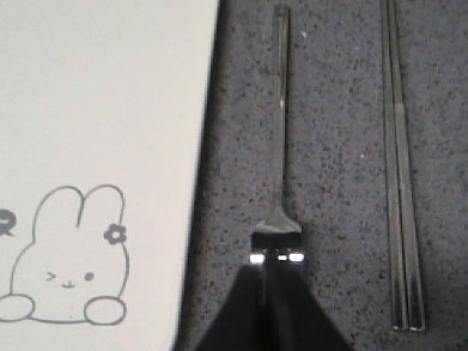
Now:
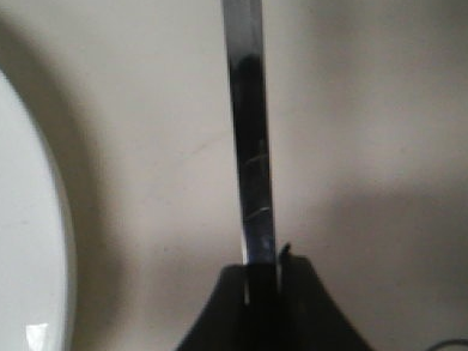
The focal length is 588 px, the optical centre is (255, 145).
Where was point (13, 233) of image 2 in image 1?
out of view
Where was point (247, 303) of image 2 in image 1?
on the gripper
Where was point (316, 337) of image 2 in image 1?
on the gripper
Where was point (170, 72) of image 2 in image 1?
out of view
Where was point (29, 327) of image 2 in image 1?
out of view
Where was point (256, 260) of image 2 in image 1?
on the gripper
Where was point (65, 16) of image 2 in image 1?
out of view
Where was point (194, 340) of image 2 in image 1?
on the gripper
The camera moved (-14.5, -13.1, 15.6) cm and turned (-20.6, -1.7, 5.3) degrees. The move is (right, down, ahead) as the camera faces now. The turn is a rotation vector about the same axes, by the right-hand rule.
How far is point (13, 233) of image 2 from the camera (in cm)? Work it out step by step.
In image 1: out of view, so can't triangulate
Depth by eye: about 17.5 cm
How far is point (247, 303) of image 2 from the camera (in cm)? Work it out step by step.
In image 1: it moves with the camera, so can't triangulate
Depth by eye: about 9.5 cm
